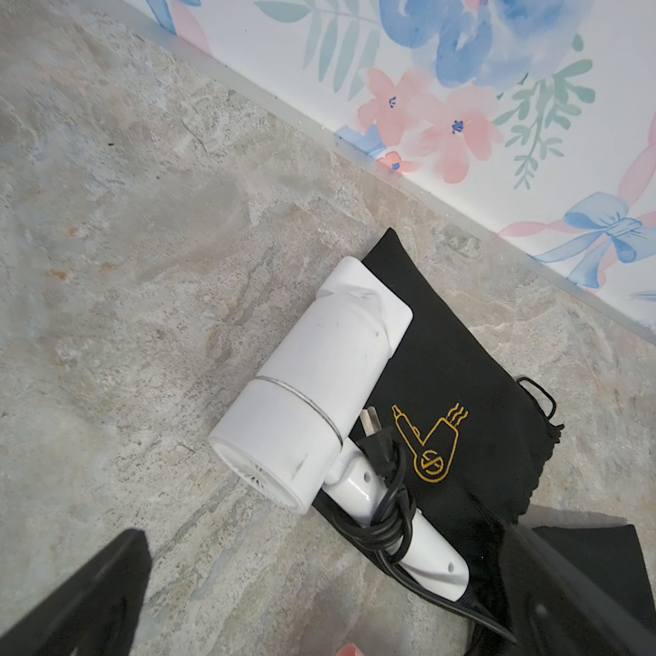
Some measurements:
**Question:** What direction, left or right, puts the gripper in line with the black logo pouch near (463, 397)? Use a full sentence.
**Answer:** Compared with the jaws, the black logo pouch near (463, 397) is off to the right.

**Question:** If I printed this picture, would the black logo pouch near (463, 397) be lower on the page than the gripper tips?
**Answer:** No.

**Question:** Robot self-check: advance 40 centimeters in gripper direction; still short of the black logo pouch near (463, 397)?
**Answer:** No.

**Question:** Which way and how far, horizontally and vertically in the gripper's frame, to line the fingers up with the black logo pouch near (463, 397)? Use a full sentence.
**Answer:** The alignment correction needed for the black logo pouch near (463, 397) in the gripper frame is 12.1 centimeters right and 10.6 centimeters down.

